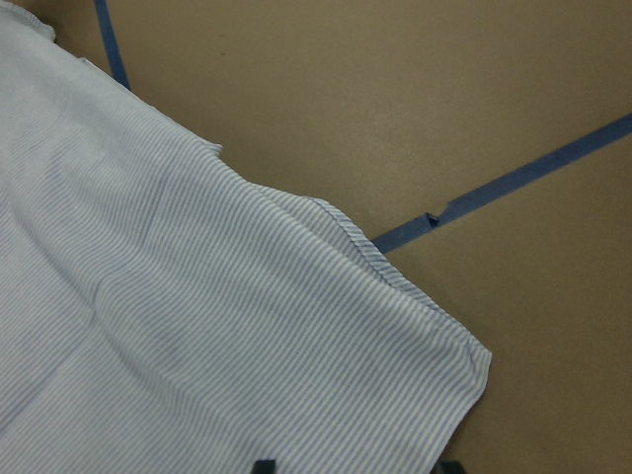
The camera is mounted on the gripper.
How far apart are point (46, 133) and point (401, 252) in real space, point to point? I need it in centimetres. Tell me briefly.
The distance from point (46, 133) to point (401, 252) is 21.7 centimetres.
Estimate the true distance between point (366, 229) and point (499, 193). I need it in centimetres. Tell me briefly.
As the crow flies, point (366, 229) to point (499, 193) is 6.6 centimetres.
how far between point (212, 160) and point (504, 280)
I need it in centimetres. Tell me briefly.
Taking depth into account, point (212, 160) and point (504, 280) are 14.2 centimetres apart.
